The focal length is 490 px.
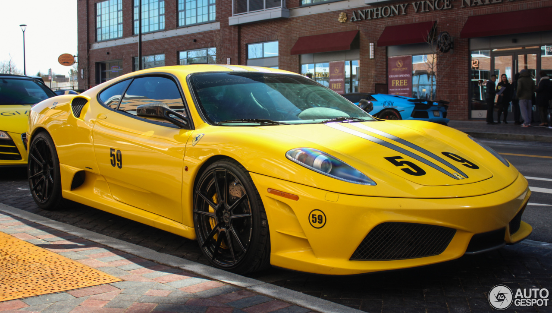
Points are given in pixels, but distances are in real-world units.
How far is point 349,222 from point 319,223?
16 cm

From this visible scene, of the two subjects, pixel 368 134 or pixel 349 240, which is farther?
pixel 368 134

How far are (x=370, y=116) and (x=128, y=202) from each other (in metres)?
2.06

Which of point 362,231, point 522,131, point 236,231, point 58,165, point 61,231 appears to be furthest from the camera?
point 522,131

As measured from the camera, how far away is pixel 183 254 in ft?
11.7

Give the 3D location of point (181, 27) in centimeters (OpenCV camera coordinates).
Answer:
(-592, -810, 3089)

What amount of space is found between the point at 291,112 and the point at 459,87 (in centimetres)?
1792

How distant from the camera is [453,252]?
8.59ft

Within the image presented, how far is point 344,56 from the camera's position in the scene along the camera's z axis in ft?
76.1

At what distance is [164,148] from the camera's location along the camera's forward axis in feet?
11.4

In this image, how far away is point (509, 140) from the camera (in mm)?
13367

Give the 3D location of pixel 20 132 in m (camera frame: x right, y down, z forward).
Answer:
(-3.42, -0.32, 6.57)

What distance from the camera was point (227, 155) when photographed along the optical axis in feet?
9.84

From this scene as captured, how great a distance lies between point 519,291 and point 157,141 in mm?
2494

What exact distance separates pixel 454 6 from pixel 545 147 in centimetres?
988

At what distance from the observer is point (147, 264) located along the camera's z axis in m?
3.07

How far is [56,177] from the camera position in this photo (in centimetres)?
465

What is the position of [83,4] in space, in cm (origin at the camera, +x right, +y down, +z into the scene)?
(-1554, -1226, 3959)

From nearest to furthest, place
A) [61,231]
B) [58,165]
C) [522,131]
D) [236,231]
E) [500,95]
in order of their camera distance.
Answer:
[236,231] < [61,231] < [58,165] < [522,131] < [500,95]

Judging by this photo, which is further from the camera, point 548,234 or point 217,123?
point 548,234

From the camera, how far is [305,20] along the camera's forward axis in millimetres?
24219

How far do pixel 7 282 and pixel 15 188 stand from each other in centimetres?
420

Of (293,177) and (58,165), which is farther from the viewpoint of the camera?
(58,165)
